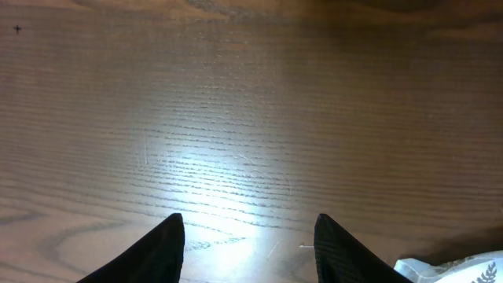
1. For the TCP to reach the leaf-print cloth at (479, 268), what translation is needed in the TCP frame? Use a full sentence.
The hand-frame displacement from the fingertips to the leaf-print cloth at (479, 268) is 7 in to the right, 4 in down and 3 in forward.
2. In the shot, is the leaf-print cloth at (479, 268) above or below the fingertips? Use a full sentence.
In the shot, the leaf-print cloth at (479, 268) is below the fingertips.
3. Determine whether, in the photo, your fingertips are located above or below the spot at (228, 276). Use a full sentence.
The fingertips appear above the spot at (228, 276) in the photo.
